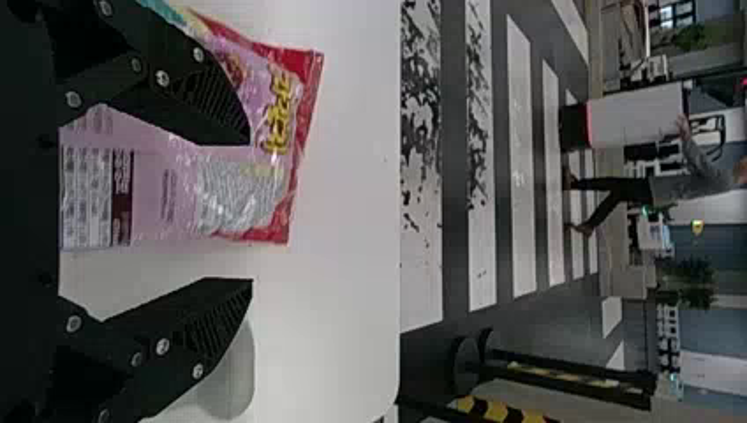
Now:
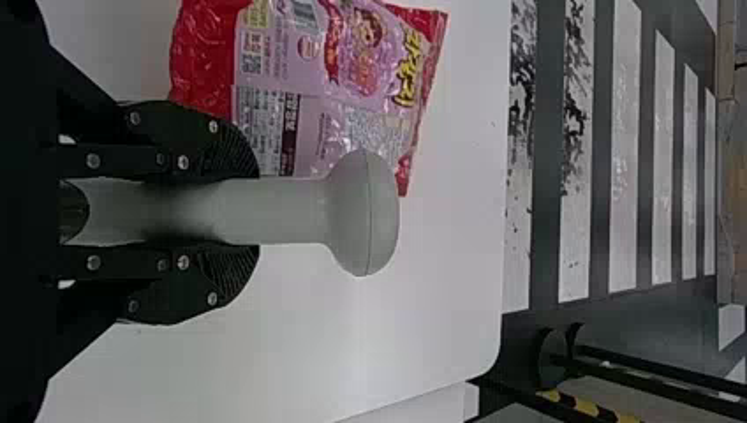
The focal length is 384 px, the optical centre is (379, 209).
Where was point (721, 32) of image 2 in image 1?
[592, 64]
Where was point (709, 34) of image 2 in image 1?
[583, 65]
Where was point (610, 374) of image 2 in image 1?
[516, 374]
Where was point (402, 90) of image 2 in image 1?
[272, 136]
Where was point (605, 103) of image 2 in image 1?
[503, 122]
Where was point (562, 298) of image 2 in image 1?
[473, 307]
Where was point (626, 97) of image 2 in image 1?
[520, 118]
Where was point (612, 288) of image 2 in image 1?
[516, 292]
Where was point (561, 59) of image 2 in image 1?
[463, 82]
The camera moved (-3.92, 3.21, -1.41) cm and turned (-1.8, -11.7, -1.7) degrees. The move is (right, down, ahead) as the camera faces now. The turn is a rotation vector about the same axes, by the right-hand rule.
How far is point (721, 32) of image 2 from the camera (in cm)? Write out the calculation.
In image 1: (592, 64)
Lens distortion: small
With the camera's turn undone = (592, 64) rotated by (1.8, 11.7, 1.7) degrees = (719, 35)
Disparity in y = 35 − 32 = 3 px, too small to triangulate
Depth by eye ≈ 493.0 cm
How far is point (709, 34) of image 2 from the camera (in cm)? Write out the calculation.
In image 1: (583, 65)
Lens distortion: small
With the camera's turn undone = (583, 65) rotated by (1.8, 11.7, 1.7) degrees = (707, 37)
Disparity in y = 37 − 34 = 3 px, too small to triangulate
Depth by eye ≈ 461.6 cm
